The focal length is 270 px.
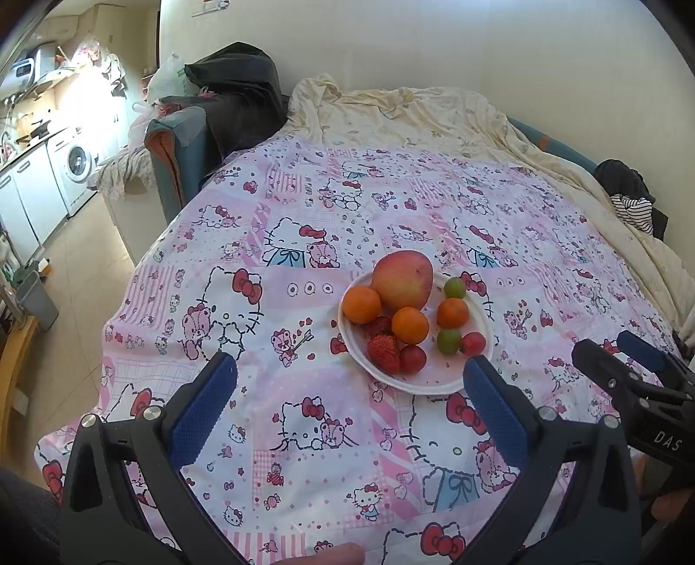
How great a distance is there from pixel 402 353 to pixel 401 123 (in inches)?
47.93

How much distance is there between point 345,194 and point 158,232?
1.991ft

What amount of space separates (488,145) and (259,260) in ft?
4.005

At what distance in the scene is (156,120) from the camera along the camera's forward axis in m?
0.321

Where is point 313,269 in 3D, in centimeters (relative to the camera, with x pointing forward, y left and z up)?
(35.7, 4.8, 1.4)

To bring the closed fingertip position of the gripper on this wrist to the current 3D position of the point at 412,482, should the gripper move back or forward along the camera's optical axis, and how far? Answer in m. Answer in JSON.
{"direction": "forward", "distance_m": 0.044}

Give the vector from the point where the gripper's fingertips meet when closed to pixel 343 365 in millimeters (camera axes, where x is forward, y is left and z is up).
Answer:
(141, 5, -56)

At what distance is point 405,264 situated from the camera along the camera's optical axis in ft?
0.992

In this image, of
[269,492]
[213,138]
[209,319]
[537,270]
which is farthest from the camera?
[213,138]

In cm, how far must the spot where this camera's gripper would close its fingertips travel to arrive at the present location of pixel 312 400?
13.7

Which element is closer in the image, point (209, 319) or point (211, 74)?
point (209, 319)

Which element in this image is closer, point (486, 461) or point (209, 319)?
point (486, 461)

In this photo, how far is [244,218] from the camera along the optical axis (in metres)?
0.400

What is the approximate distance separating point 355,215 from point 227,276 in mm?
259

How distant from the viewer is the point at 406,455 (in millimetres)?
202

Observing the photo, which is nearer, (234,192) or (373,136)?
(234,192)

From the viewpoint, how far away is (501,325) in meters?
0.337

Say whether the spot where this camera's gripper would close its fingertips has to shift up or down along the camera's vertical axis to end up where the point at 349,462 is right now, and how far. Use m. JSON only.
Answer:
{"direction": "down", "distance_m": 0.129}

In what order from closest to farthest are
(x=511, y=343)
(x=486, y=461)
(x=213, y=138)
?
(x=486, y=461), (x=511, y=343), (x=213, y=138)

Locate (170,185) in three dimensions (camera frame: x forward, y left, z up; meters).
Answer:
(0.412, 0.348, 0.182)

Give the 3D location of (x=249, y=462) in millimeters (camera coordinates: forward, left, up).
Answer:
(184, 88, -162)

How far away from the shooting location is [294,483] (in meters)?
0.176

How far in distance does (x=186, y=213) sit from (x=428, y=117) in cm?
126.4

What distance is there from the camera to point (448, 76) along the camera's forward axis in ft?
3.996

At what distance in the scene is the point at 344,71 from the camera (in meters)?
1.178

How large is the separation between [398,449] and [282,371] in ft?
0.465

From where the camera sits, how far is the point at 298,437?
20.9cm
